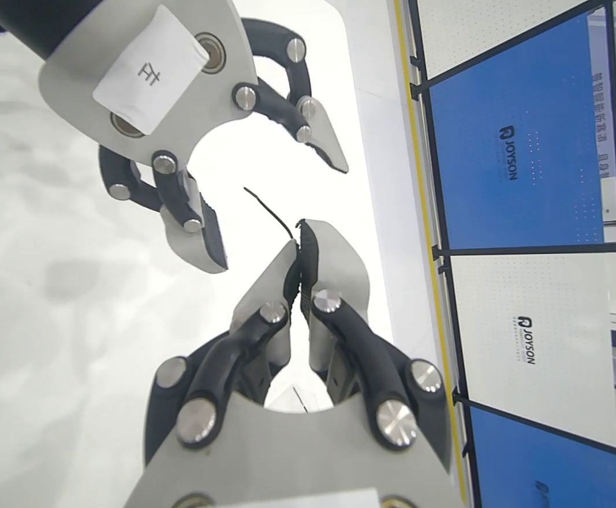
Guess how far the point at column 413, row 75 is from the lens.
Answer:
208.2 centimeters
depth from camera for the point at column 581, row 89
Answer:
151.3 centimeters
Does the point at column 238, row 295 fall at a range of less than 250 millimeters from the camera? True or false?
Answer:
false
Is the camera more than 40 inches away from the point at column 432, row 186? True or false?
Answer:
true
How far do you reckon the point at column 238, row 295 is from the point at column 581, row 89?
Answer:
233.8 centimeters
